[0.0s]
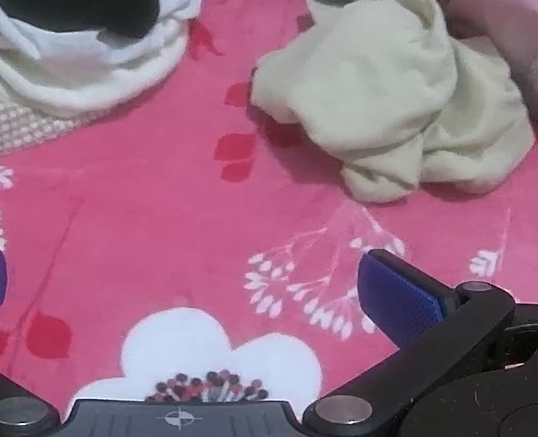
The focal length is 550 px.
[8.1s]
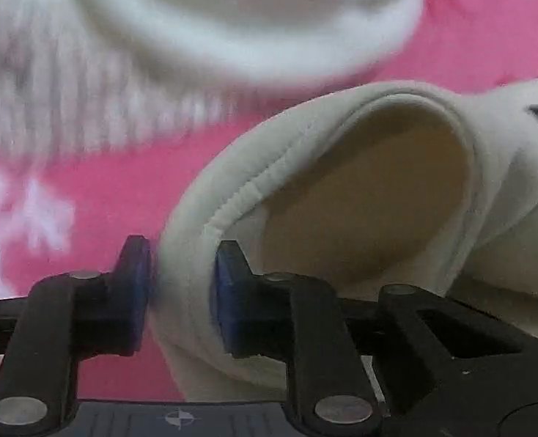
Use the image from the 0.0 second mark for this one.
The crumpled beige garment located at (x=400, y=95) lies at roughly 60.4 centimeters from the camera.
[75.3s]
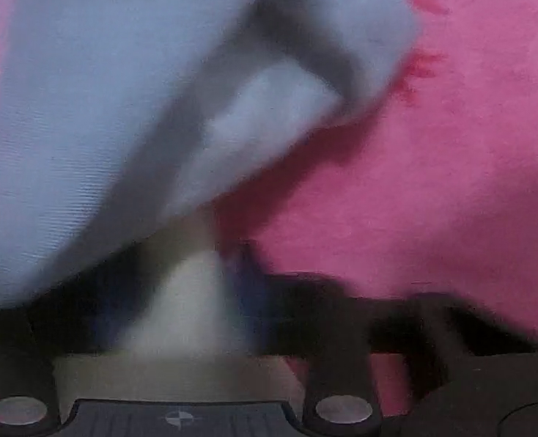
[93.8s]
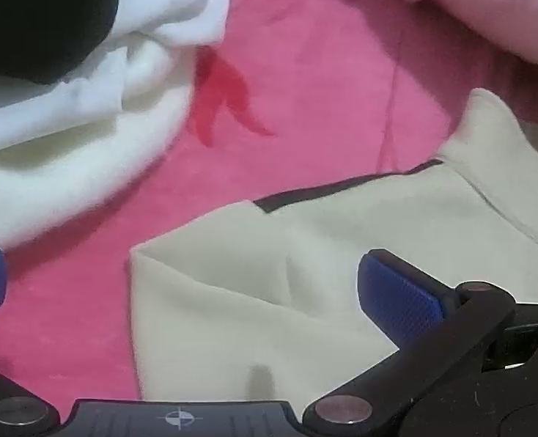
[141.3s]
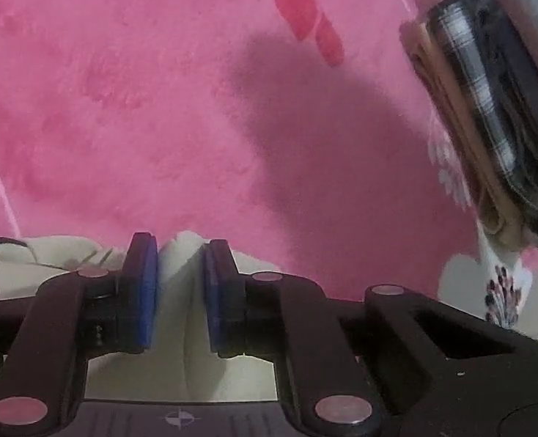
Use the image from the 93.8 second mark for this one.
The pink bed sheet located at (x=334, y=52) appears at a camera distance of 37.5 centimeters.
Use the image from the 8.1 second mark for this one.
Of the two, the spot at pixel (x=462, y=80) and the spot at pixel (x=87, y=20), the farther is the spot at pixel (x=462, y=80).
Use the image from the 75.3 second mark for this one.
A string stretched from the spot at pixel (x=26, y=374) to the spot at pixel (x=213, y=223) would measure 10.2 centimeters.
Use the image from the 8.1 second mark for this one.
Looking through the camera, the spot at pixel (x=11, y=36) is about 21.2 centimeters away.
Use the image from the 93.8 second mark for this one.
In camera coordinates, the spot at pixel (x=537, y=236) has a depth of 29.4 centimeters.
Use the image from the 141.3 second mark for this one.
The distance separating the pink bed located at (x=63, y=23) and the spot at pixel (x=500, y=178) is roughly 37.7 centimeters.
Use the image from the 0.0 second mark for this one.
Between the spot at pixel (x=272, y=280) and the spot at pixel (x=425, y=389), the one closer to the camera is the spot at pixel (x=425, y=389).
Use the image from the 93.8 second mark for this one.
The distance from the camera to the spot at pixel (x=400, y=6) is 42.1 centimeters.
